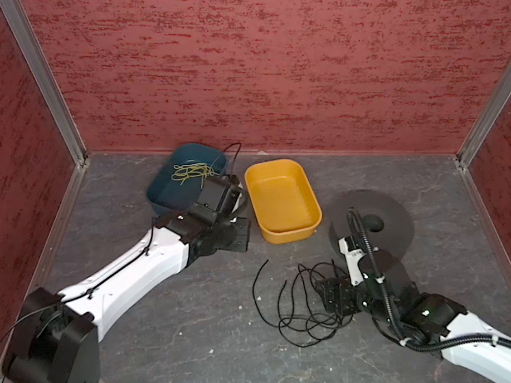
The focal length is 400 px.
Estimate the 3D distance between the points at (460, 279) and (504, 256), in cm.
19.7
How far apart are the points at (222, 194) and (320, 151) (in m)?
0.67
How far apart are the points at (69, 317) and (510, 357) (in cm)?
53.4
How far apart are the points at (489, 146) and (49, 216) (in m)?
1.27
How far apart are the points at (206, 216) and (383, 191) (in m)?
0.67
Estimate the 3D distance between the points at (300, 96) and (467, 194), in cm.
56.8
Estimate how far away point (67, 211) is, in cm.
114.3
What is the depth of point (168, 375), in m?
0.84
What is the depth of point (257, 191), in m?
1.17
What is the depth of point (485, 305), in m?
0.94
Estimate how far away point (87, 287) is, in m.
0.48
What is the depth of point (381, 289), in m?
0.64
